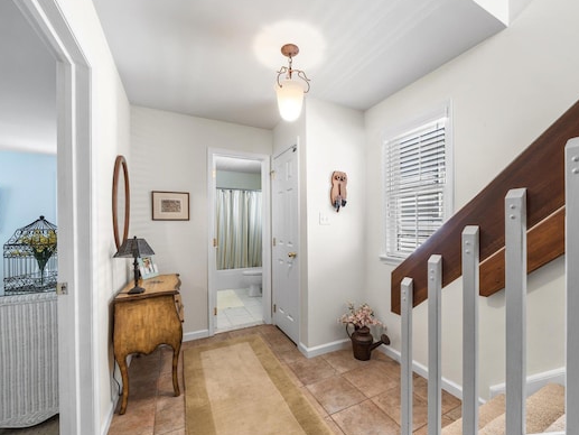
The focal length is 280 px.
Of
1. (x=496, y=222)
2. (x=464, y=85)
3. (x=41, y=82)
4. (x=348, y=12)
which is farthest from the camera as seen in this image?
(x=41, y=82)

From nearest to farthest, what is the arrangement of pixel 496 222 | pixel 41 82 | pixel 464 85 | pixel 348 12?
1. pixel 496 222
2. pixel 348 12
3. pixel 464 85
4. pixel 41 82

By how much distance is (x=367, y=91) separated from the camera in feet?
8.05

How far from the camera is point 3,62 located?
6.82ft

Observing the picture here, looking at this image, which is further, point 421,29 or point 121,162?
point 121,162

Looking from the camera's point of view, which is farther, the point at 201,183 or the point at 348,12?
the point at 201,183

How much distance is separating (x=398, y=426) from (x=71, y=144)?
2.40 meters

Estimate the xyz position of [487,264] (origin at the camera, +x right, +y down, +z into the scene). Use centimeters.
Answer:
(119, 28, 160)

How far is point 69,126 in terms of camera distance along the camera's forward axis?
142 cm

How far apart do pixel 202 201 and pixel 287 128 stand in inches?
48.1

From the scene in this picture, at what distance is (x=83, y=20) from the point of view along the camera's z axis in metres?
1.40

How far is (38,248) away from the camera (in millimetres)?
2083

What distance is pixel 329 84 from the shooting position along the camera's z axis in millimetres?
2366

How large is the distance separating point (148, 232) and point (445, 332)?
278 centimetres

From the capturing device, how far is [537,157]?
0.54 meters

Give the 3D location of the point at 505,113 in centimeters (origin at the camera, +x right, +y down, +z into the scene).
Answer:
(133, -63, 166)

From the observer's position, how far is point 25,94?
258cm

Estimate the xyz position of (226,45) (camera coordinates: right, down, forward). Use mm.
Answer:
(-416, -1151, 1886)

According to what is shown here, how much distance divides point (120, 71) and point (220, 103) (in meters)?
0.83

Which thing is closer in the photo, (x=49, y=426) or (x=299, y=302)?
(x=49, y=426)

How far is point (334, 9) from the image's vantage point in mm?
1576

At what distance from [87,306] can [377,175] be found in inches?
94.0

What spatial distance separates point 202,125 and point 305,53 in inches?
61.1
